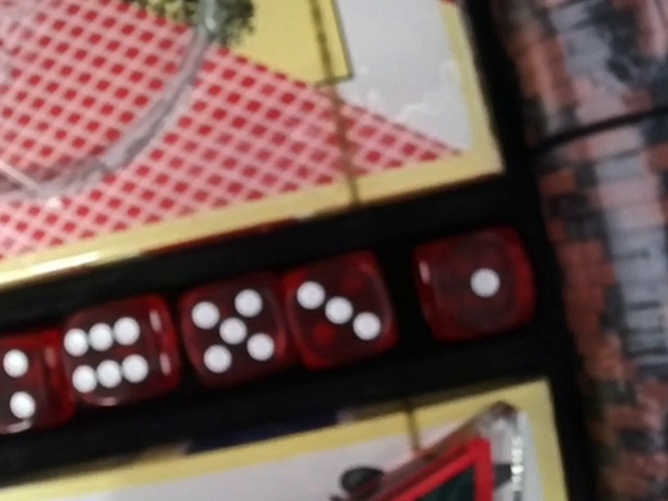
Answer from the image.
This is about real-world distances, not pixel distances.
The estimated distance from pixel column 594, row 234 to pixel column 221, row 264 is 2 inches.
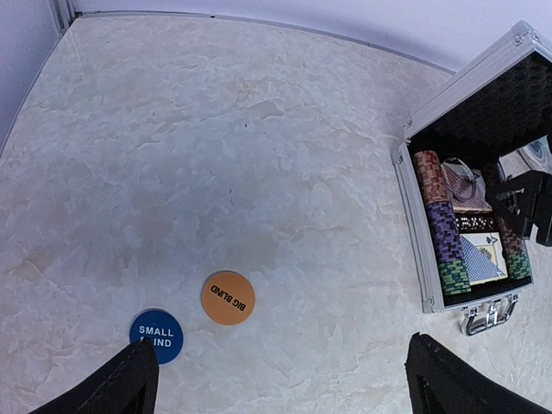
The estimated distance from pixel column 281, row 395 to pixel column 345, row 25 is 22 inches.
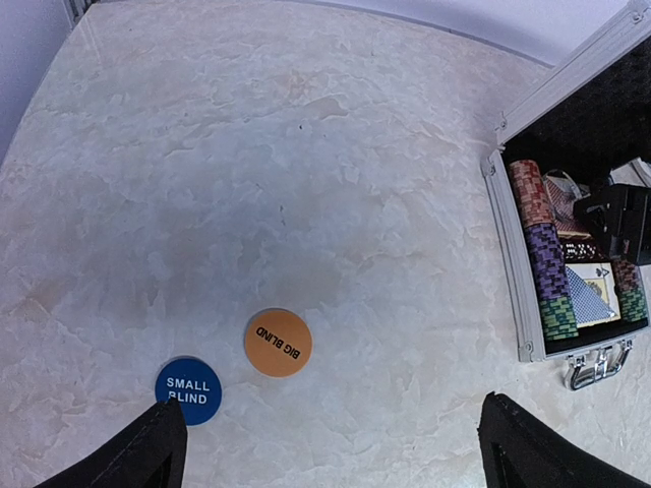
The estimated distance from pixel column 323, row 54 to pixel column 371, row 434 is 15 inches.
